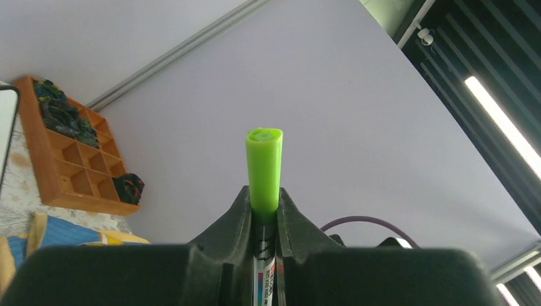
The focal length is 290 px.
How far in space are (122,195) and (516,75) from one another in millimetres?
2289

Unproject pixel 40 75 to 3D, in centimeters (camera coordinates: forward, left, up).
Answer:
(72.6, 59.0, 19.9)

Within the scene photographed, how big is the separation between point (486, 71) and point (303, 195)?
6.504 ft

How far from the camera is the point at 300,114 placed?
85.5cm

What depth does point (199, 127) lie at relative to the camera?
88.9cm

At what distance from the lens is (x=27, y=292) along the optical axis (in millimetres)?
30

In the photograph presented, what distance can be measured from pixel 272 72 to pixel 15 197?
690 millimetres

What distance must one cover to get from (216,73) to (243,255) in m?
0.90

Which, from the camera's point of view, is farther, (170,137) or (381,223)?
(170,137)

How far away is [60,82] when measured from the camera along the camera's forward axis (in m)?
0.78

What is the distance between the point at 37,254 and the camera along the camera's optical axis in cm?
3.3

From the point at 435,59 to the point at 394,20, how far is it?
0.52m

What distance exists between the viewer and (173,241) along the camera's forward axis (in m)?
0.84

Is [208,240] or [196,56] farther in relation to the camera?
[196,56]

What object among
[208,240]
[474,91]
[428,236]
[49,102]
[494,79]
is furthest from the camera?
[474,91]

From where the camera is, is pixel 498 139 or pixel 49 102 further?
pixel 498 139

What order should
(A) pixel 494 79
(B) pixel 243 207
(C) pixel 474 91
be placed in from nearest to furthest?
(B) pixel 243 207 → (A) pixel 494 79 → (C) pixel 474 91

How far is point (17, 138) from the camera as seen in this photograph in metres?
0.61

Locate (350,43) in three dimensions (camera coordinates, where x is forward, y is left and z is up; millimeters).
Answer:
(871, -245, 334)

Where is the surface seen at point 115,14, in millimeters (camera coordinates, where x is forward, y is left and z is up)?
(698, 380, 339)

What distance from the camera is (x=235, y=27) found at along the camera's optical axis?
928 mm

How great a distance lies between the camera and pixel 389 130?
81.2 centimetres

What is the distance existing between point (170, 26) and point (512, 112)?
7.573 feet
